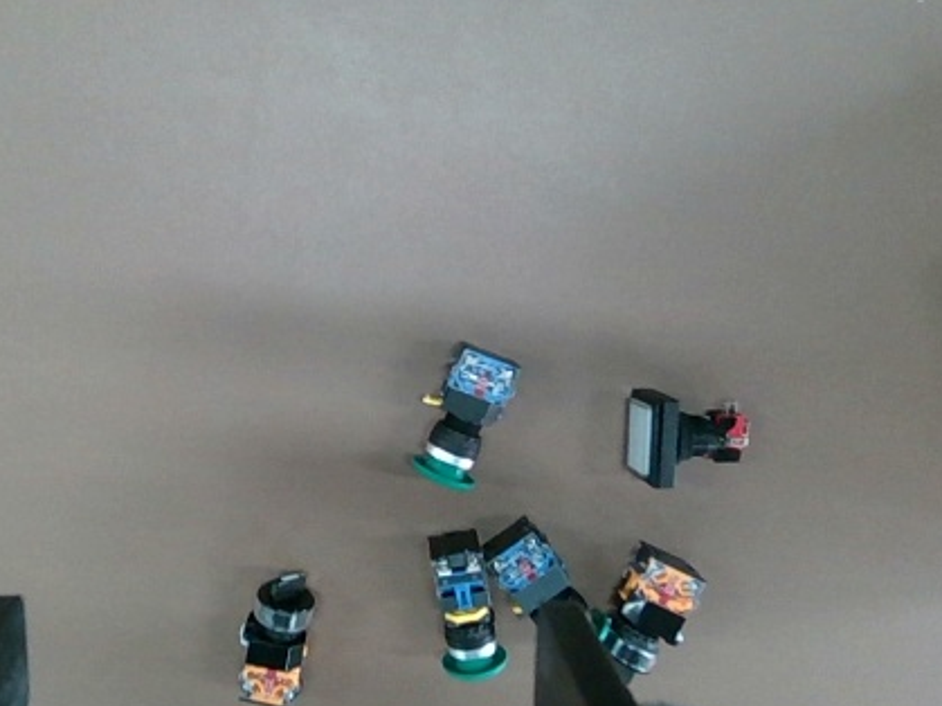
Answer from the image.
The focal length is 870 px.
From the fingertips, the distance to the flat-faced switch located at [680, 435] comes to 14.9 inches.
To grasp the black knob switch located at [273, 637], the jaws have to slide left.
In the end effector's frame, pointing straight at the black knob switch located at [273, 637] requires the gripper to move down.
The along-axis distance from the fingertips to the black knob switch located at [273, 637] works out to 12.9 inches.
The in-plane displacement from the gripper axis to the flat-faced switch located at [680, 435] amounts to 7.9 inches to the right and 1.9 inches down.
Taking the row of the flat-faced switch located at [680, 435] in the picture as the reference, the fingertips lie below it.
